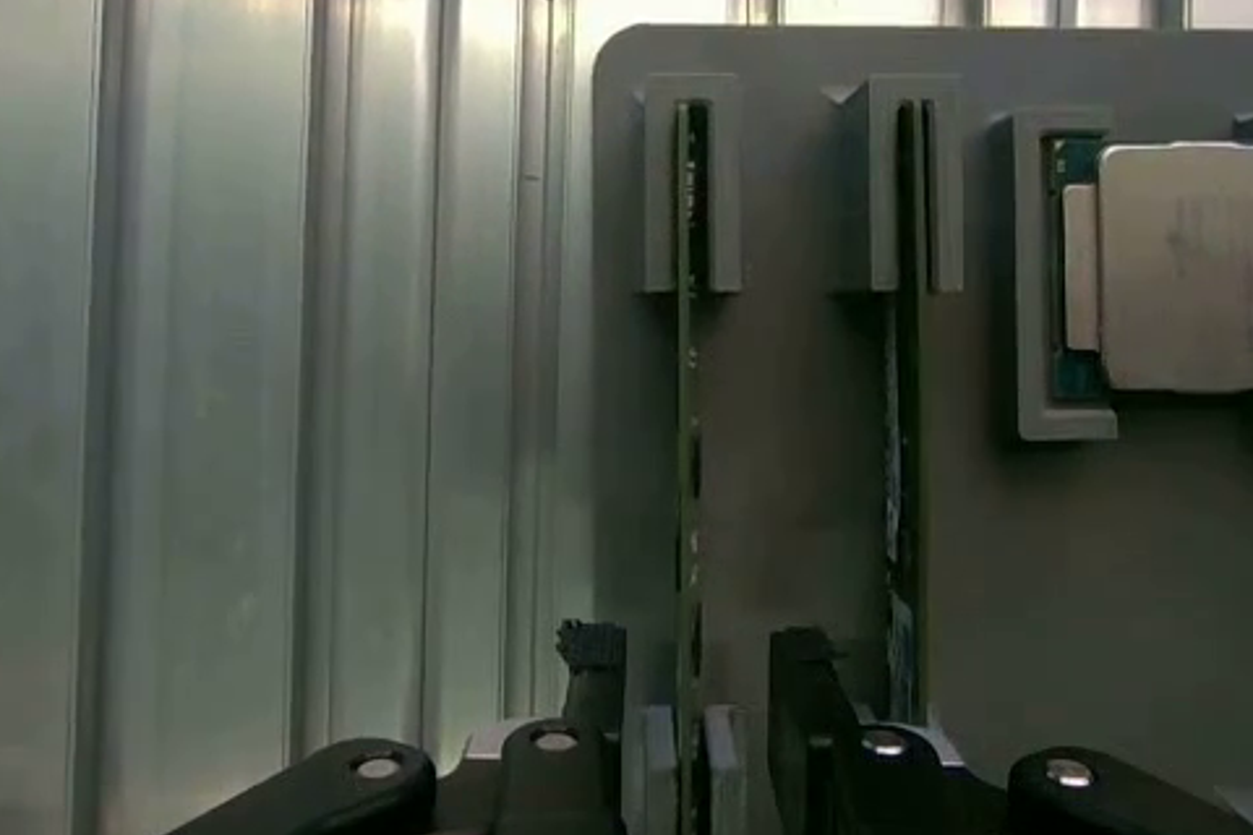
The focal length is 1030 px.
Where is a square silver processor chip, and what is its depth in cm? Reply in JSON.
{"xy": [1202, 267], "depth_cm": 17.5}
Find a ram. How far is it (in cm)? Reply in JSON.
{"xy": [687, 473], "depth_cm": 17.0}
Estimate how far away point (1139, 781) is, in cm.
9.3
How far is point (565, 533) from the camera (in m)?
0.19
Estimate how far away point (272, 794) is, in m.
0.09
